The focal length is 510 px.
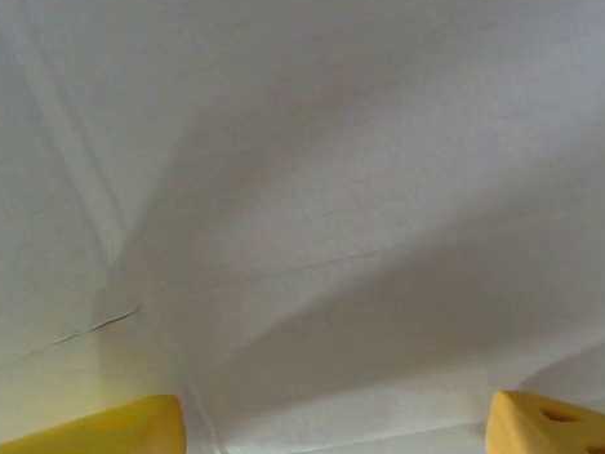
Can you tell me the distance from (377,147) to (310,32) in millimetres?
19

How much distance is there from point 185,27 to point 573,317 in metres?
0.08

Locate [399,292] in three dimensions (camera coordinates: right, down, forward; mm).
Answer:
(16, 11, 85)

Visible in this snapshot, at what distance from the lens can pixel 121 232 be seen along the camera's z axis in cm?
8.4

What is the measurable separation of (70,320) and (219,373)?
0.093 ft

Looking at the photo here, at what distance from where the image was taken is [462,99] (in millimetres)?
72

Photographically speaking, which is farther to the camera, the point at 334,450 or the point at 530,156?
the point at 334,450

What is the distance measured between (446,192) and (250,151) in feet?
0.10

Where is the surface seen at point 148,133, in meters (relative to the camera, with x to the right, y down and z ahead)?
(-0.023, -0.014, 0.077)

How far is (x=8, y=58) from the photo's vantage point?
2.95 inches

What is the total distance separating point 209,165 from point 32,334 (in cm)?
4.8

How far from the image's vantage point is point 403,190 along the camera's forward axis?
7.8 cm

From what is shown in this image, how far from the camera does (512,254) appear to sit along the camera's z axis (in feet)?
0.27

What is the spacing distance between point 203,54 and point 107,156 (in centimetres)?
2.2

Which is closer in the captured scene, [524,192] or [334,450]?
[524,192]

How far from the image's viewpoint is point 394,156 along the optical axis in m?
0.08

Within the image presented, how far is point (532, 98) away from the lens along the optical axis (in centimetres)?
7.1

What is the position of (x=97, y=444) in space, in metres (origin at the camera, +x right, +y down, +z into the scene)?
(-0.030, 0.031, 0.074)

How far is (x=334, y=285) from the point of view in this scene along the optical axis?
85mm

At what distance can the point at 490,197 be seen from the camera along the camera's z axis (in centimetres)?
7.7
